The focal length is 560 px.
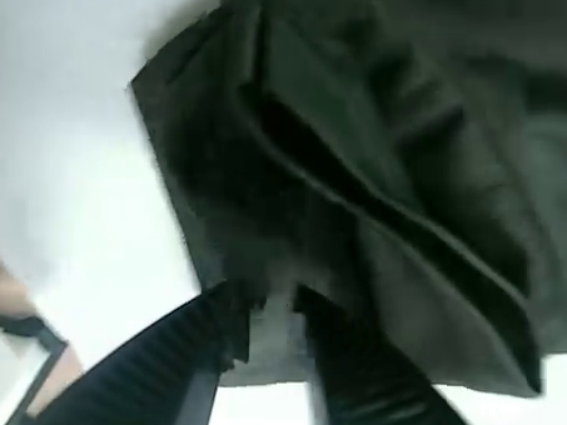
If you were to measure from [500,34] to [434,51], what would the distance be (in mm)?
15

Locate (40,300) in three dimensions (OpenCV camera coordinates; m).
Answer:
(-0.089, 0.032, 0.206)

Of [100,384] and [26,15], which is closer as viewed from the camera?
[100,384]

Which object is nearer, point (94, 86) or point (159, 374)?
point (159, 374)

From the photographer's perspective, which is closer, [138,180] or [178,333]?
[178,333]

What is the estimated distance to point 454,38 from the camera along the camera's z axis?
0.130m

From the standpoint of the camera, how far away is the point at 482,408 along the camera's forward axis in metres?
0.190

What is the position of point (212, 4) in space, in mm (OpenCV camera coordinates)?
(-18, -53, 143)

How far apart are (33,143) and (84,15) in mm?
45

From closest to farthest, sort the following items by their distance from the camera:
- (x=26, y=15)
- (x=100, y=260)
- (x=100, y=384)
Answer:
(x=100, y=384)
(x=26, y=15)
(x=100, y=260)

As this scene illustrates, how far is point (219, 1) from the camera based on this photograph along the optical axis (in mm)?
143

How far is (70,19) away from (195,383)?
106 millimetres

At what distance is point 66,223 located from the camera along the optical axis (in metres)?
0.186

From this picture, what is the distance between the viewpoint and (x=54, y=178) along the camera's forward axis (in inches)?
7.03

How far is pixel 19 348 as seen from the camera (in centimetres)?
21.7

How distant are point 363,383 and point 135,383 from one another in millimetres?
39

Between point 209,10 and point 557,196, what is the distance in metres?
0.099

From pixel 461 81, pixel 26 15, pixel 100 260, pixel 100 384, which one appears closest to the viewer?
pixel 100 384

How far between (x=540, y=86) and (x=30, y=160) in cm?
14.6

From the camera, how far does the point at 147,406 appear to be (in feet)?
0.298

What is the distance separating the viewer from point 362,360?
4.16 inches

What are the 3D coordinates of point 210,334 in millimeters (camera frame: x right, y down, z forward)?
(-15, 25, 114)

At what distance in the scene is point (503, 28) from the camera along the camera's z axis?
13.0 cm
